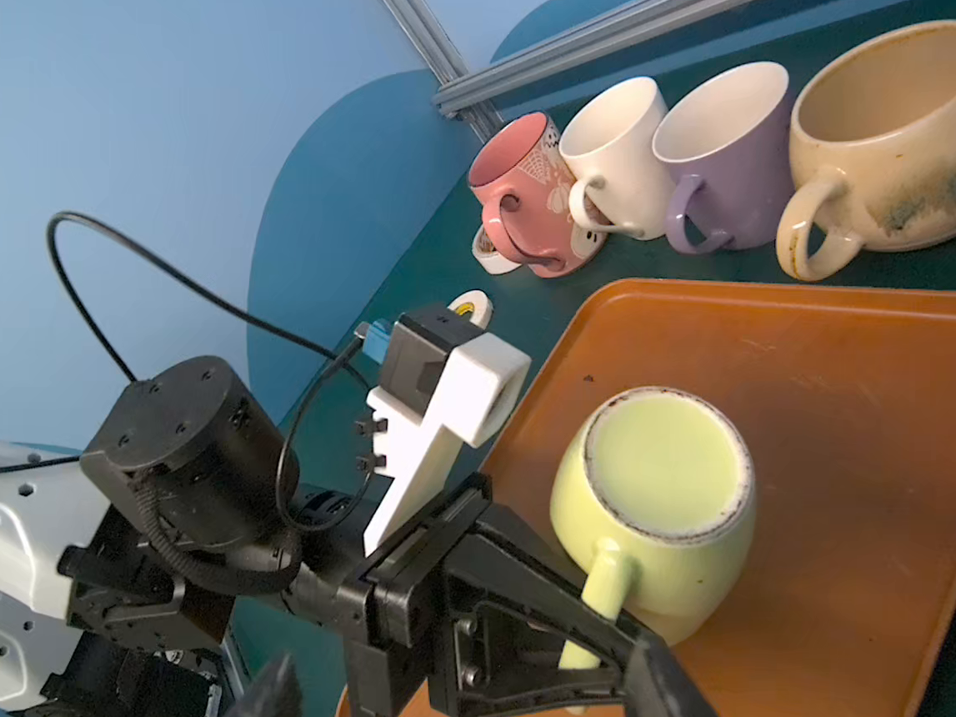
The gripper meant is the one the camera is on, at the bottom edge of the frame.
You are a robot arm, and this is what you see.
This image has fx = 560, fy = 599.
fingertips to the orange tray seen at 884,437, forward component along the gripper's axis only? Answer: approx. 172mm
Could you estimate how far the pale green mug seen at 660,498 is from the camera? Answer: approx. 200mm
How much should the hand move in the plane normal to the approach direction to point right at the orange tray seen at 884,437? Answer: right: 221mm / down: 64mm
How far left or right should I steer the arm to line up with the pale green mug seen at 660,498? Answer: right: 80mm
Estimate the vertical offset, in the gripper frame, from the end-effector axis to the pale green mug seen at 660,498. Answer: down: 40mm
